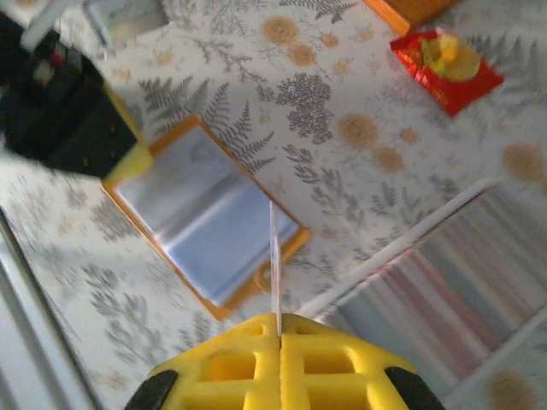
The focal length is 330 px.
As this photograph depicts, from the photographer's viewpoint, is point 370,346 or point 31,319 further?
point 31,319

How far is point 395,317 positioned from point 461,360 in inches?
1.95

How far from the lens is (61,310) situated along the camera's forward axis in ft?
0.849

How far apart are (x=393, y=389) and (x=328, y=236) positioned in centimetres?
24.0

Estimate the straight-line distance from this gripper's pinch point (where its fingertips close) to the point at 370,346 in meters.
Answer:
0.030

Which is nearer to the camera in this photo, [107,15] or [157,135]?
[107,15]

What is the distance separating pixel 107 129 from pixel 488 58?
0.405 m

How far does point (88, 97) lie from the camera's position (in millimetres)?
199

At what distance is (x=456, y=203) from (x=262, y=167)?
167 millimetres

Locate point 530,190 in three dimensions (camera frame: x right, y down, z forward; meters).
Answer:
(0.250, -0.014, 0.325)

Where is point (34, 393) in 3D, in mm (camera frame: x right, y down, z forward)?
(-173, 136, 237)

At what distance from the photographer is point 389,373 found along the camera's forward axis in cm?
6.1

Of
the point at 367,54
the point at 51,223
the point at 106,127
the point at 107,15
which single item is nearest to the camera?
the point at 107,15

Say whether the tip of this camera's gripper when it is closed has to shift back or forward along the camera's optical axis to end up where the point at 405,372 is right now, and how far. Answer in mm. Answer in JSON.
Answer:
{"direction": "back", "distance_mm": 32}

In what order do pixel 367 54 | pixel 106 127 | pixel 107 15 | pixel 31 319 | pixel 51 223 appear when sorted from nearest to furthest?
pixel 107 15 → pixel 106 127 → pixel 31 319 → pixel 51 223 → pixel 367 54

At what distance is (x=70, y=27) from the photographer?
0.348 m

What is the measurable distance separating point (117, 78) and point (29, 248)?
0.591 feet

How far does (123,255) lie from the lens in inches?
10.88

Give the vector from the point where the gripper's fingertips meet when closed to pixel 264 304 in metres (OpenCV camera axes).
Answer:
(-0.011, 0.046, 0.179)

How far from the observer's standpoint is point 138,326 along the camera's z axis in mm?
259

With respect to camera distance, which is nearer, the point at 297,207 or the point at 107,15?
the point at 107,15

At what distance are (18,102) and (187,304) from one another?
6.93 inches

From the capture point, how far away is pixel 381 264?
24.6cm

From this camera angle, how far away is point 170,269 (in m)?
0.275

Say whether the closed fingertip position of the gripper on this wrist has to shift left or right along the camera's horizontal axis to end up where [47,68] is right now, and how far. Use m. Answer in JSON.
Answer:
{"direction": "left", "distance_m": 0.120}

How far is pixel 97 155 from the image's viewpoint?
0.214m

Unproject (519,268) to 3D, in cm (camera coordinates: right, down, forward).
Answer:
(17.6, 4.6, 23.9)
